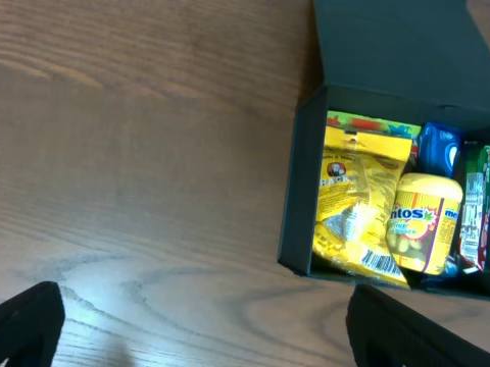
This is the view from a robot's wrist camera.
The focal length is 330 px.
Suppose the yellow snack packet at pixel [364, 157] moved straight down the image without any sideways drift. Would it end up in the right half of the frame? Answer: yes
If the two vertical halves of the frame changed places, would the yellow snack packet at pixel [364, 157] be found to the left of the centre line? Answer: yes
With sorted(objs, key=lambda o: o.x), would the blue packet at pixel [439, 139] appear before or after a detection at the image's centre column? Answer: after
